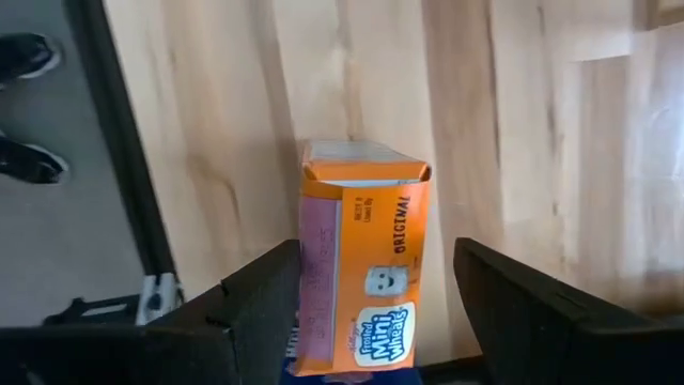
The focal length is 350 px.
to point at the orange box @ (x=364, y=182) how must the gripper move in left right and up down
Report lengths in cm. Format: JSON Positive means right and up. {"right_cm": -0.6, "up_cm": 2.5}
